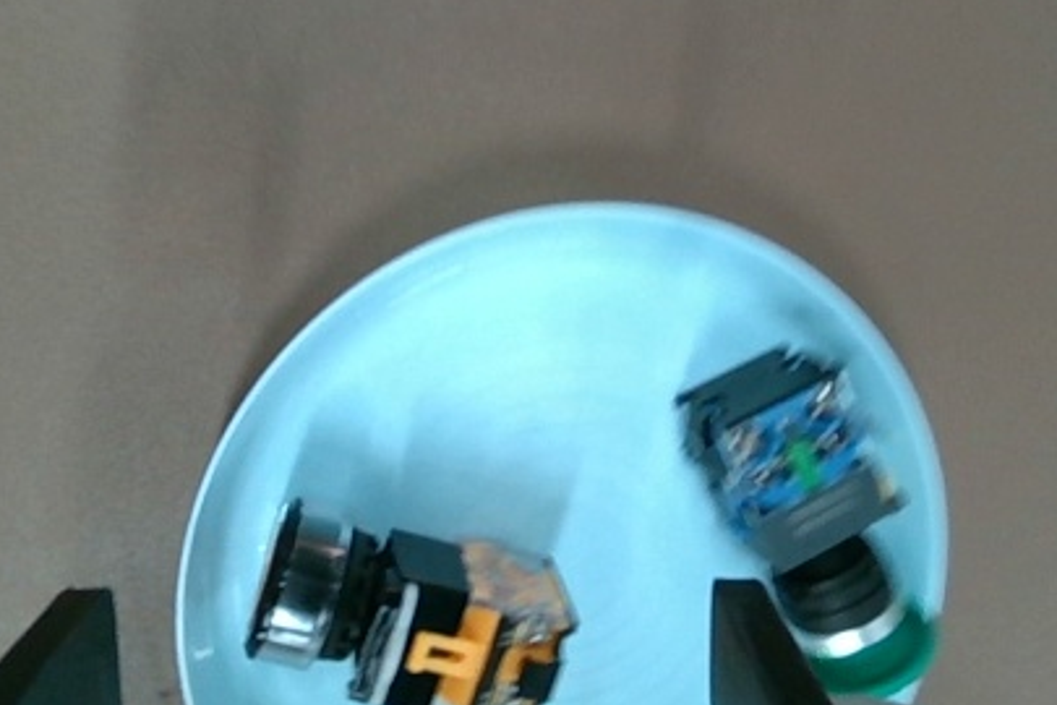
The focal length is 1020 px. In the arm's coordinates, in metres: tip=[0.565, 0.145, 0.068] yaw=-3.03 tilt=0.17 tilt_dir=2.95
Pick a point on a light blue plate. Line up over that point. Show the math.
Light blue plate: at (484, 390)
Going straight down, the gripper lands at: (389, 448)
Error right in the picture ≈ 0.023 m
Error up in the picture ≈ 0.013 m
Picture right, in the arm's axes = (cos(yaw), sin(yaw)) = (cos(-3.03), sin(-3.03)) = (-0.994, -0.111)
Picture up, in the arm's axes = (-sin(yaw), cos(yaw)) = (0.111, -0.994)
Move = error right * picture right + error up * picture up = 0.023 * (-0.994, -0.111) + 0.013 * (0.111, -0.994) = (-0.021, -0.015) m
Goal = tip + move = (0.565, 0.145) + (-0.021, -0.015) = (0.544, 0.130) m
Distance to move = sqrt((-0.021)^2 + (-0.015)^2) = 0.026 m
Already lined up (within 0.02 m)? 0.026 >= 0.02, so no
